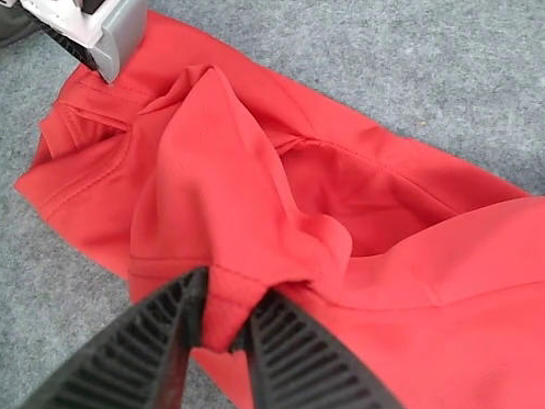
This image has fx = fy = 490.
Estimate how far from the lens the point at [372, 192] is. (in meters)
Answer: 0.23
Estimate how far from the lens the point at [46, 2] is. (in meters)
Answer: 0.17
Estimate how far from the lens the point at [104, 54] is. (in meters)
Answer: 0.20
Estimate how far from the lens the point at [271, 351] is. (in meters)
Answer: 0.10
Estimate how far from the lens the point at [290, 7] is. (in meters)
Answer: 0.28
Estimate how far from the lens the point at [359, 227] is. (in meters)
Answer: 0.22
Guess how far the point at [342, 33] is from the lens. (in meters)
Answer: 0.27
